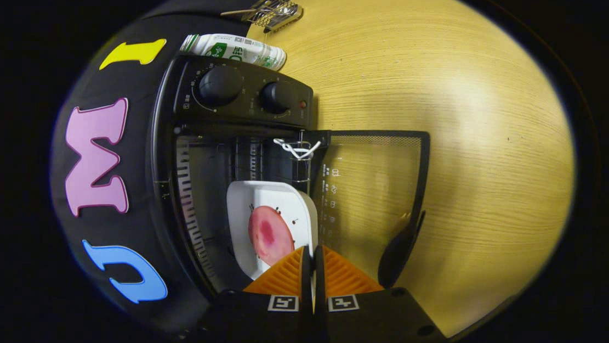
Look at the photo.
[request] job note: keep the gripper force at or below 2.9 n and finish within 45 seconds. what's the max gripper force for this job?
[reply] 2.9 n
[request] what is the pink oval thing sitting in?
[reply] a white dish
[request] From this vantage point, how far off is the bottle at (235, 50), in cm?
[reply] 20.4 cm
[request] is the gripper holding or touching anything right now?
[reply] its fingertips are right by the edge of the white dish, but it's not clear if they're gripping it.
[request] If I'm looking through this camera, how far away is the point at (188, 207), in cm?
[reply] 19.0 cm
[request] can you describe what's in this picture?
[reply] a fisheye view of a gripper with orange fingers in front of an open black toaster oven on a wood-grain surface, with a pink oval item in a white dish and colorful letters off to the left.
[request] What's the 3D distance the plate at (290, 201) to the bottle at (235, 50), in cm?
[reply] 27.4 cm
